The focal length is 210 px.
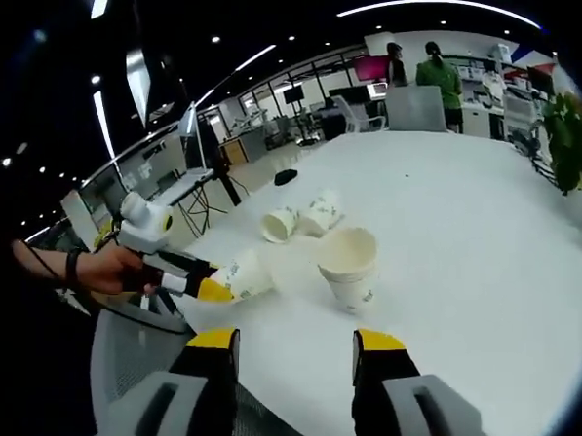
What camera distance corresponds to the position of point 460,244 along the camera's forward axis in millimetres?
259

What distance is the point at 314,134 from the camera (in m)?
4.535

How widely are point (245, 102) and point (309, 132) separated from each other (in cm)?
224.2

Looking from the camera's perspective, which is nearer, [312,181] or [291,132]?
[312,181]

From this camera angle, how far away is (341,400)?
0.151 metres

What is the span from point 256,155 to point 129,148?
3768 millimetres

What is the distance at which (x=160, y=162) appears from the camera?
4872 millimetres

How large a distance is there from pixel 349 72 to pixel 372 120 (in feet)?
9.804

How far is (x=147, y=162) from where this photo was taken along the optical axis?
4.640 metres

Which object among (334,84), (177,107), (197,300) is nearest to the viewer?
(197,300)

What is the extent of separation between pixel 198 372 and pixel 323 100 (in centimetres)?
531.6

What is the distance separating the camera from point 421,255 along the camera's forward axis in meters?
0.280

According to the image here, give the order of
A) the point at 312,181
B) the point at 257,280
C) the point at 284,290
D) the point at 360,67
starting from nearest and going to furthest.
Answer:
the point at 257,280
the point at 284,290
the point at 312,181
the point at 360,67

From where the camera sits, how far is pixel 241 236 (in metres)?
0.518

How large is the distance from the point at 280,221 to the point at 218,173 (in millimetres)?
475

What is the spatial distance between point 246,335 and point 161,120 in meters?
6.476

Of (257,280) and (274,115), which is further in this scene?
(274,115)

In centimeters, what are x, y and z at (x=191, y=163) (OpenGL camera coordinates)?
(-38.7, 21.5, -71.6)

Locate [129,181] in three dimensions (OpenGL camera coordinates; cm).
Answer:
(-452.6, 110.0, -436.5)

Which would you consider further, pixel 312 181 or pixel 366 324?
pixel 312 181

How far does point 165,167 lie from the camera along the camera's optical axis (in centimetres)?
496.6

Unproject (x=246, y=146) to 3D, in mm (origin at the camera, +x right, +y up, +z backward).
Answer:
(-1082, 1739, -4670)

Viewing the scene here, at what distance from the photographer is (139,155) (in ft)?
14.567
